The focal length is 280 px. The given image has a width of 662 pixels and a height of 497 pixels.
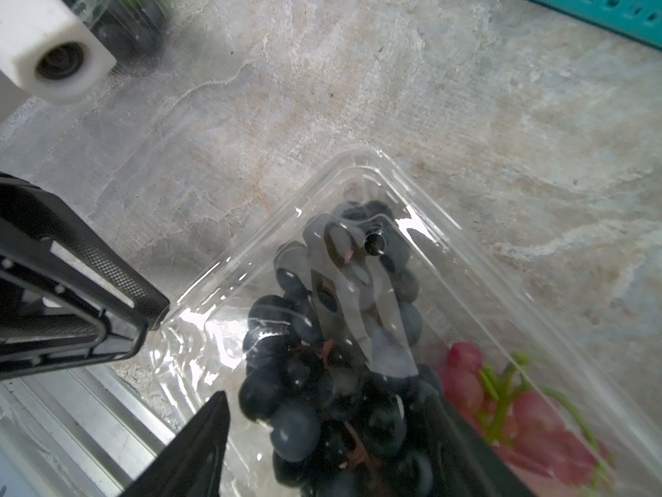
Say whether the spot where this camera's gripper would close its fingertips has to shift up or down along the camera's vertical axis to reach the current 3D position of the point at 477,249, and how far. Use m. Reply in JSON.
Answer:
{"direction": "up", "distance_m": 0.050}

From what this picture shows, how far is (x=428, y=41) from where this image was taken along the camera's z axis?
0.197 meters

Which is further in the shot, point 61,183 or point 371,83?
point 61,183

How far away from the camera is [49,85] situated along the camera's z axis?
0.105 metres

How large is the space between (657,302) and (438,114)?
0.531ft

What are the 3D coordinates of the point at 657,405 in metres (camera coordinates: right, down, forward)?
(0.174, 0.078, 0.144)

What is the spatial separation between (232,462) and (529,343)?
6.48 inches

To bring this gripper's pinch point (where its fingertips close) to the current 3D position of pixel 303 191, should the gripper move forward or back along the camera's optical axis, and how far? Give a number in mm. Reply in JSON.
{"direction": "forward", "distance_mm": 105}

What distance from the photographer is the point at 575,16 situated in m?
0.179

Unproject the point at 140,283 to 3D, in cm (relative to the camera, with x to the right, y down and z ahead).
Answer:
(-9.1, 1.5, 13.6)

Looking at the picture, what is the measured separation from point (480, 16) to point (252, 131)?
0.180 metres

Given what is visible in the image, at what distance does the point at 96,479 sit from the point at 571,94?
401 millimetres

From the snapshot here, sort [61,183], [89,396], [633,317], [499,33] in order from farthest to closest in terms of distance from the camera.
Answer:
[61,183]
[89,396]
[499,33]
[633,317]

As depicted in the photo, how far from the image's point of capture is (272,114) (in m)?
0.214

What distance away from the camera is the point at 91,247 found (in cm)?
13.1

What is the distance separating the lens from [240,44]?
0.229 metres

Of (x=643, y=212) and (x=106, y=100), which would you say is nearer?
(x=643, y=212)

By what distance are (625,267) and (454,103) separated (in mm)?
137

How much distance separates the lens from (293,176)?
0.203 m

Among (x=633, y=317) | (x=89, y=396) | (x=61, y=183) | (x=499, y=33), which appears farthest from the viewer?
(x=61, y=183)

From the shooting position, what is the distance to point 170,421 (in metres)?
0.196

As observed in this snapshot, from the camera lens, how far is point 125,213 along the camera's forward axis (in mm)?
227

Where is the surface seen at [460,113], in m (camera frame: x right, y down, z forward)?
(0.088, -0.085, 0.186)

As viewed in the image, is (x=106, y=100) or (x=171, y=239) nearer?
(x=171, y=239)

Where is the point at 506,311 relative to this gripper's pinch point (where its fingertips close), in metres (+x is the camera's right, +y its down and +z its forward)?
(0.102, -0.015, 0.069)

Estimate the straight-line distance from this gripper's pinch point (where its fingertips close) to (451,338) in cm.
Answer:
10.1

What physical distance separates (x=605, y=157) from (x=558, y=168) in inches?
1.04
